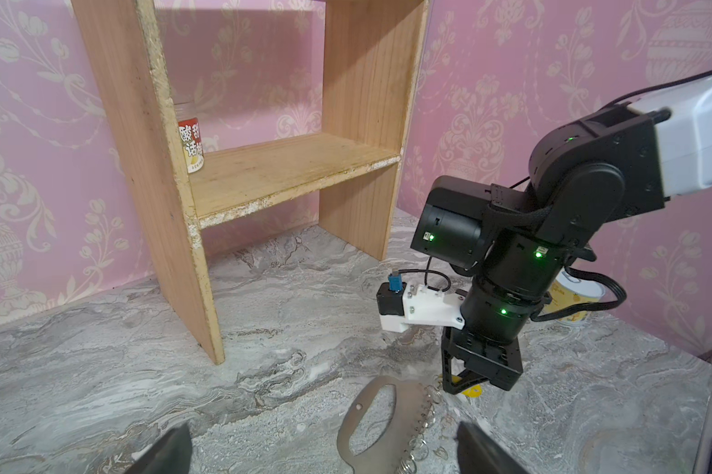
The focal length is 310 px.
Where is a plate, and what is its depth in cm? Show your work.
Pixel: (404, 421)
Endpoints: (339, 429), (411, 453)
Span in the image = sqrt((411 - 339)**2 + (453 - 429)**2) = 76 px
Physical span ~ 8.7 cm
Distance from the camera = focal length * physical span / span in the image = 310 * 8.7 / 76 = 35.5 cm
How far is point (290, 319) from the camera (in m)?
0.515
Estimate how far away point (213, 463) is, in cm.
33.7
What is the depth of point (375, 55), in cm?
50.7
